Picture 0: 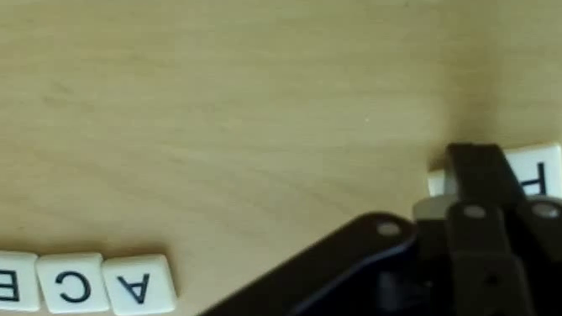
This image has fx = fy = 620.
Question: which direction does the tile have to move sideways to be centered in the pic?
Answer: Right.

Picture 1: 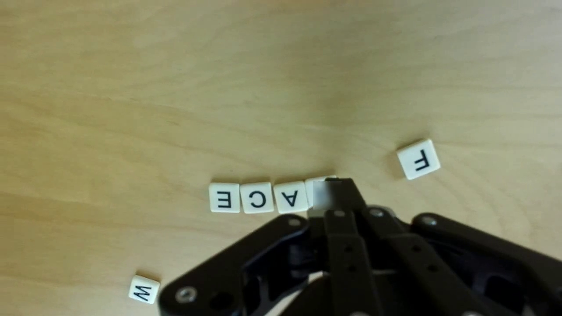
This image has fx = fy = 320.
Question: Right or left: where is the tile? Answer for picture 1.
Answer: Right.

